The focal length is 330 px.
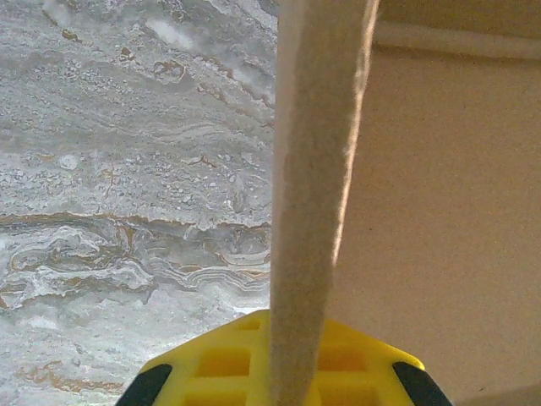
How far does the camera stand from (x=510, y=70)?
128mm

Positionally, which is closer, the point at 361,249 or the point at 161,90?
the point at 361,249

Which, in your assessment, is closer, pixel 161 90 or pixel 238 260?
pixel 161 90

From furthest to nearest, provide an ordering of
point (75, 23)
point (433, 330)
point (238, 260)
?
point (238, 260) → point (75, 23) → point (433, 330)

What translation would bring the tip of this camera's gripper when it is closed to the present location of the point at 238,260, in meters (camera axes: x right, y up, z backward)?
(-0.031, -0.012, -0.182)

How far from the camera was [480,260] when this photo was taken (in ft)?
0.471

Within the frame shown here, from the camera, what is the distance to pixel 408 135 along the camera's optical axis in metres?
0.122

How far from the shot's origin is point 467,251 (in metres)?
0.141

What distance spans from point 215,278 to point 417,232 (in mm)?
181

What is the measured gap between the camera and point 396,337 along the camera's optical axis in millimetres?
141

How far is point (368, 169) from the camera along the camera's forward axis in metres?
0.119

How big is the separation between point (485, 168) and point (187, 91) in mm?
199

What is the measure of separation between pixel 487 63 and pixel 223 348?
13.6cm

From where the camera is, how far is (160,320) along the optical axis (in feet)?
0.852

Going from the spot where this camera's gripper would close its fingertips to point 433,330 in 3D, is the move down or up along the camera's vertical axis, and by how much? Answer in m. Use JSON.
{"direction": "down", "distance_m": 0.022}

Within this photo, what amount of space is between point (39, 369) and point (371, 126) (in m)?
0.277

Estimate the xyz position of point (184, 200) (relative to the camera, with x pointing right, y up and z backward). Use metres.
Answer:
(-0.069, 0.002, -0.254)

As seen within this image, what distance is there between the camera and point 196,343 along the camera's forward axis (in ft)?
0.232

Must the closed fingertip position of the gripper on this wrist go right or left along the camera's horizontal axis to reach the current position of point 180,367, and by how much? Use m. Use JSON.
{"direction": "left", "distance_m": 0.019}

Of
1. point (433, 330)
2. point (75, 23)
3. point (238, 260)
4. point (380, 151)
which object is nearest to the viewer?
point (380, 151)

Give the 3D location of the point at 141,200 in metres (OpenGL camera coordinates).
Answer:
(-0.098, 0.002, -0.244)

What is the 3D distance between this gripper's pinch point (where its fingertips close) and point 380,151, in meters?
0.071

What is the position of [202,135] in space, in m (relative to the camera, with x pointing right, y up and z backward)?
(-0.055, 0.052, -0.252)

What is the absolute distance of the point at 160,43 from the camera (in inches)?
9.22

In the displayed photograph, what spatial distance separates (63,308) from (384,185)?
0.237 m

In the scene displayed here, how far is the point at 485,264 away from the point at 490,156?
47mm

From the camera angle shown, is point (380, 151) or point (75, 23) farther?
point (75, 23)
